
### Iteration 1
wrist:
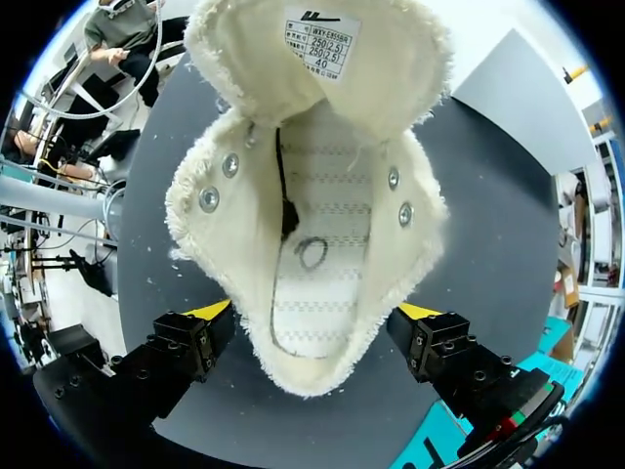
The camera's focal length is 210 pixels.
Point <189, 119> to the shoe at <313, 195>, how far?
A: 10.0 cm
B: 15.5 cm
B: 15.5 cm

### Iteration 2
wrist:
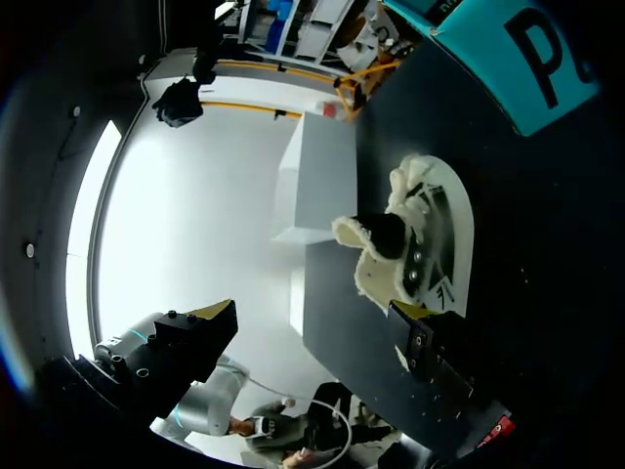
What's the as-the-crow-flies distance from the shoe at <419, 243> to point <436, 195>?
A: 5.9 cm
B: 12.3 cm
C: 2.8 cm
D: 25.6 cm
A: 5.9 cm
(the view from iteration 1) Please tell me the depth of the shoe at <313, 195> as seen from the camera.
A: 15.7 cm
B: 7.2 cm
A: 15.7 cm
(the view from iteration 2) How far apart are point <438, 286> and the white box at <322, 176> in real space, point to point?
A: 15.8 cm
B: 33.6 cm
B: 33.6 cm
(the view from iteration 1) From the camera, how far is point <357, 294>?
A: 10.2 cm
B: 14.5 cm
B: 14.5 cm
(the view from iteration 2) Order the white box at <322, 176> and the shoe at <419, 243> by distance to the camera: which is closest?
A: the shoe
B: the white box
A: the shoe
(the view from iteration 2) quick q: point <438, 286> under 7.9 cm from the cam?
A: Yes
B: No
B: No
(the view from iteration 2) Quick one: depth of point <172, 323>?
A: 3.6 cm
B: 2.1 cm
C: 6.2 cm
C: 6.2 cm
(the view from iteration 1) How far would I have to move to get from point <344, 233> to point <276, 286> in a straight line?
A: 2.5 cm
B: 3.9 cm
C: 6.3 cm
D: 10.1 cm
C: 6.3 cm
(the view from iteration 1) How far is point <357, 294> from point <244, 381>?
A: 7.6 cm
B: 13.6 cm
B: 13.6 cm
